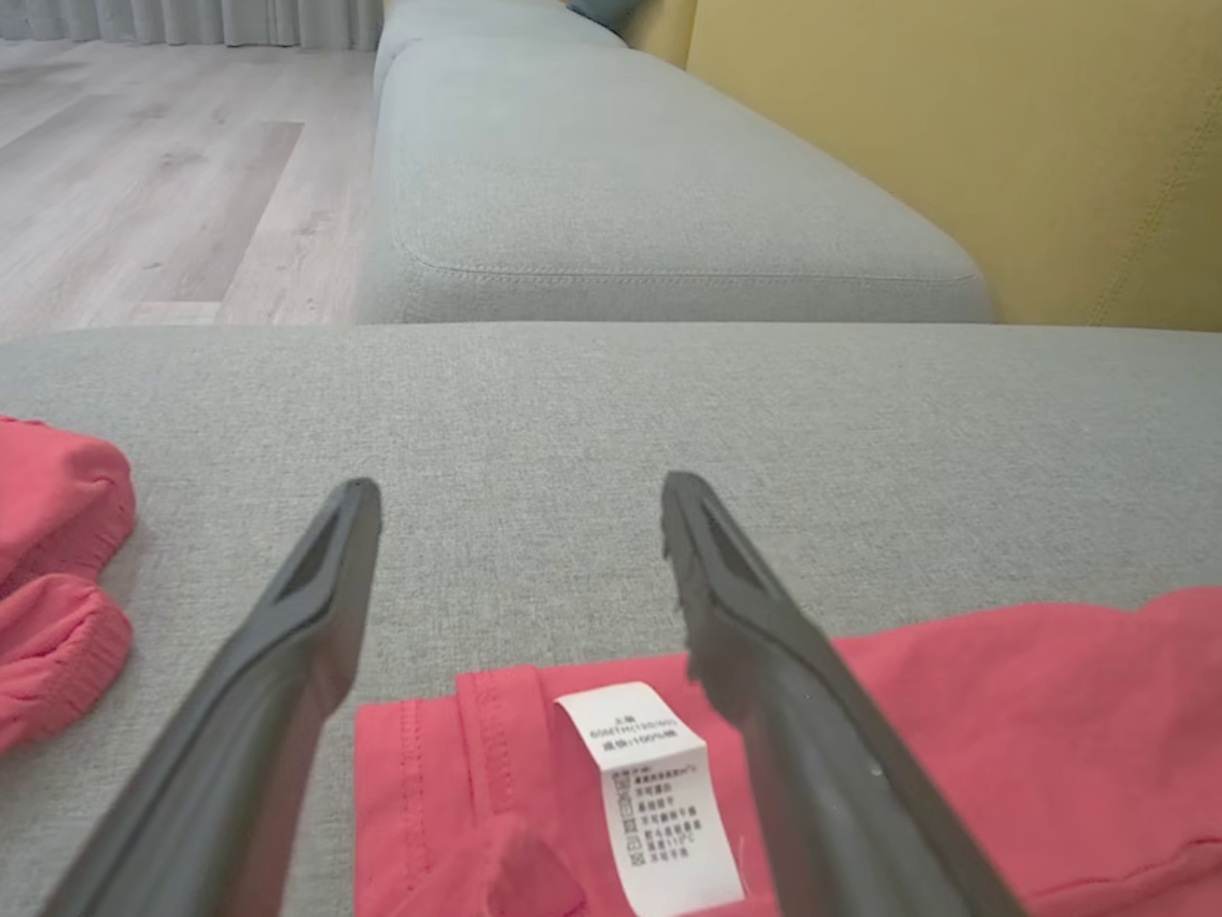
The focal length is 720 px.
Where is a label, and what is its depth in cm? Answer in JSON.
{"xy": [650, 793], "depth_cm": 15.8}
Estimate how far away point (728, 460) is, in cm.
29.4
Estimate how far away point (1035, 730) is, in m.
0.195
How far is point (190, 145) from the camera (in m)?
1.908
